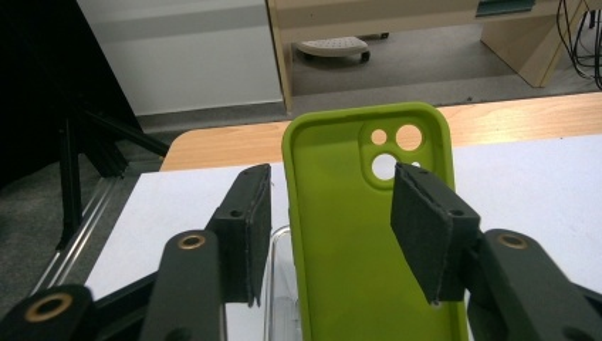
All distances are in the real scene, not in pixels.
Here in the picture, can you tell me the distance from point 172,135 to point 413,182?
1.499 m

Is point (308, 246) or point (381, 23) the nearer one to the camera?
point (308, 246)

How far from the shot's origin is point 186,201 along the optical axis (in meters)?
0.276

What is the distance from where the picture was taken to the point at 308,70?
1769 millimetres

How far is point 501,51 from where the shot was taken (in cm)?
162.7

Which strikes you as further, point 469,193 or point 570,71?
point 570,71

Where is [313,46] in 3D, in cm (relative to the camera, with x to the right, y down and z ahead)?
(6.2, -69.1, 171.4)

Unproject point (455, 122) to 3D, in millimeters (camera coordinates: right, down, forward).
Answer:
(173, -53, 347)

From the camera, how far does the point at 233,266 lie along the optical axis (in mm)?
76

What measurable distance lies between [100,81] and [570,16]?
1.767 metres

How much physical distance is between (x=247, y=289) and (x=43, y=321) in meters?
0.040

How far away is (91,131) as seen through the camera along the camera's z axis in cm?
114.3

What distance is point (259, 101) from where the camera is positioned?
1.437m

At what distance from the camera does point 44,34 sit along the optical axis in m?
0.945

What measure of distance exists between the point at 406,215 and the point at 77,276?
1.227m

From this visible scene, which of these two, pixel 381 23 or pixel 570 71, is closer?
pixel 381 23

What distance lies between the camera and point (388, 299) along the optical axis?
148 millimetres
